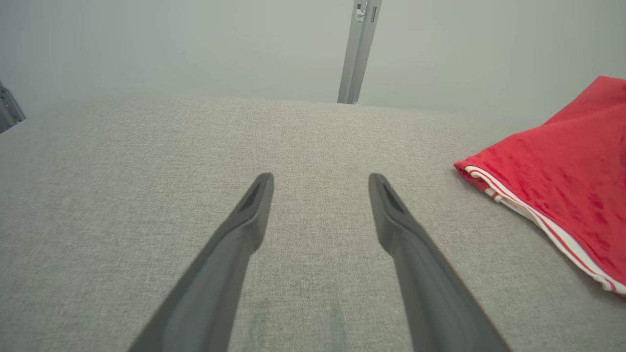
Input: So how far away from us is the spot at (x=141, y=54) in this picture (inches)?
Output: Looks like 22.2 in.
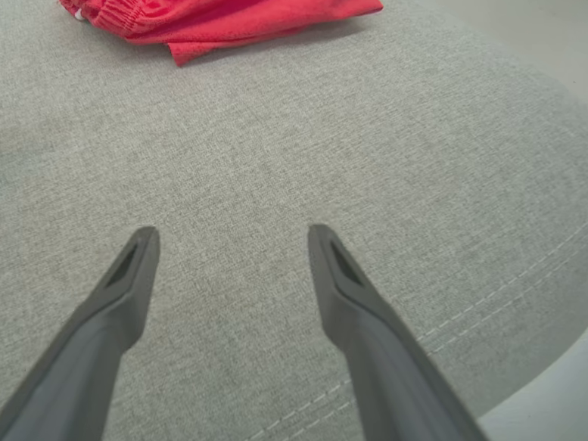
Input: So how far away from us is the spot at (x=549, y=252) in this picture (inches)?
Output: Looks like 7.4 in.
